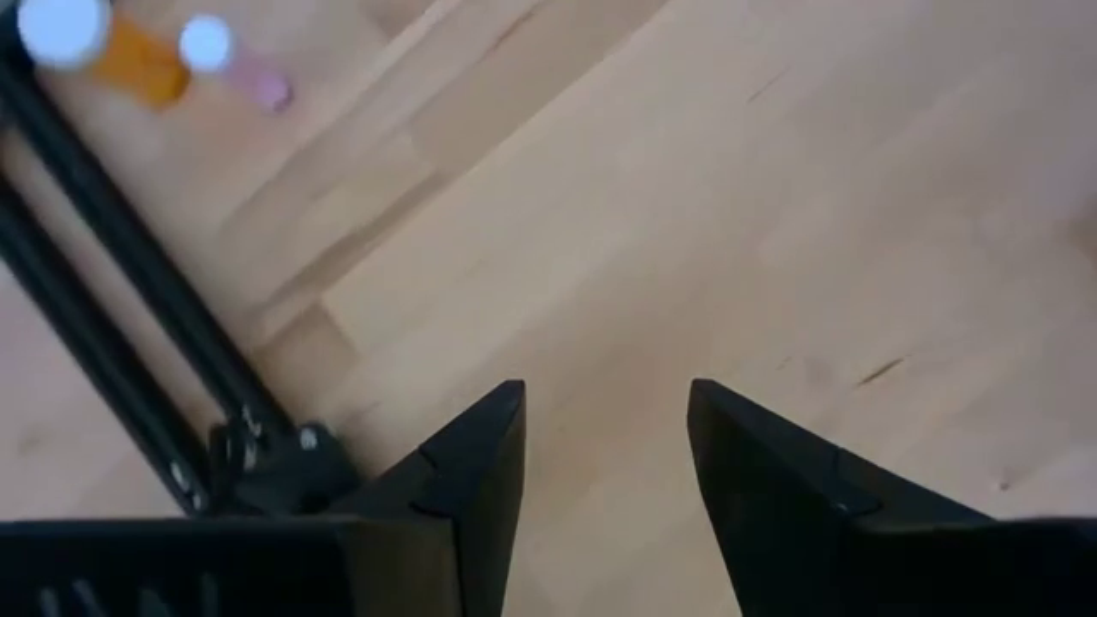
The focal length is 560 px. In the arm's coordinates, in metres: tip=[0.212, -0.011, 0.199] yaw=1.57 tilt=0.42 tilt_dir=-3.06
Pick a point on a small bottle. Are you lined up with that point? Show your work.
Small bottle: pixel (215, 53)
Going straight down, the gripper lands at: (586, 373)
Gap right in the image ≈ -0.191 m
Gap up in the image ≈ 0.166 m
Image right, in the arm's axes = (cos(yaw), sin(yaw)) = (cos(1.57), sin(1.57)) = (0.001, 1.000)
Image up, in the arm's axes = (-sin(yaw), cos(yaw)) = (-1.000, 0.001)
Move = gap right × image right + gap up × image up = -0.191 × (0.001, 1.000) + 0.166 × (-1.000, 0.001) = (-0.166, -0.191) m
Target = tip + move = (0.212, -0.011) + (-0.166, -0.191) = (0.046, -0.202) m
Distance to move = √((-0.166)² + (-0.191)²) = 0.253 m
Lined up (within 0.02 m)? 0.253 ≥ 0.02, so no
